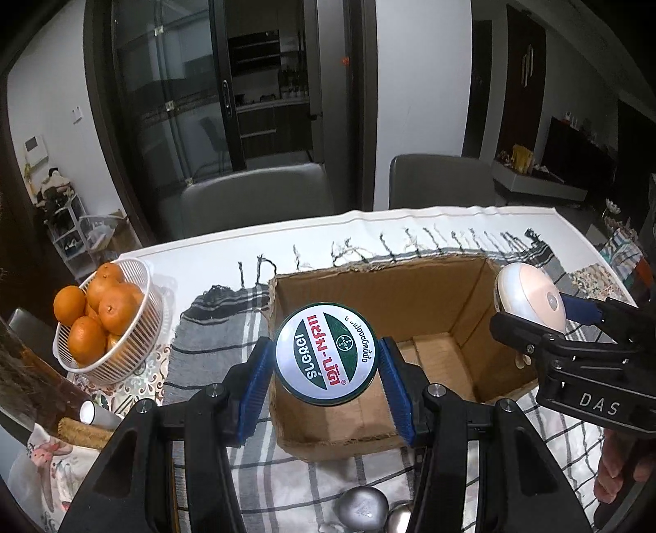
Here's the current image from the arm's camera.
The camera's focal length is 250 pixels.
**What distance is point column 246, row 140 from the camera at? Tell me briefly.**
Point column 246, row 140 sits about 268 cm away.

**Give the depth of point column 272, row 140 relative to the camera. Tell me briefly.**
Somewhere near 275 cm.

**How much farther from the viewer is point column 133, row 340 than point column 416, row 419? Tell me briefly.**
Estimated 22 cm.

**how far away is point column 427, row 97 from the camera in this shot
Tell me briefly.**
The depth is 102 cm.

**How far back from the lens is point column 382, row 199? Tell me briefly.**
About 147 cm from the camera.

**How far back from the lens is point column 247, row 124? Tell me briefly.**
Close to 255 cm.

